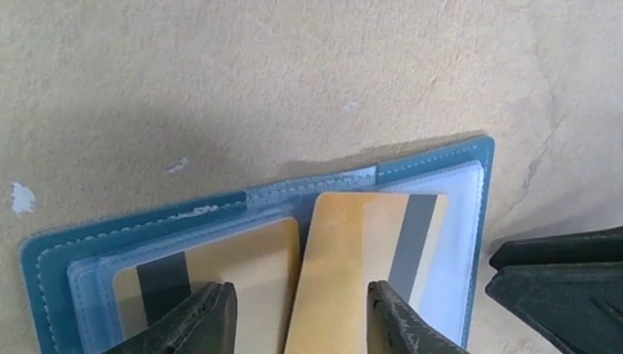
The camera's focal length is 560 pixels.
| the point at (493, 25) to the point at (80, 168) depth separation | 6 cm |
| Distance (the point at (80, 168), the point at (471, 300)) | 16 cm |
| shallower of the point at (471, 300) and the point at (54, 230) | the point at (54, 230) |
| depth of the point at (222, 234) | 15 cm |
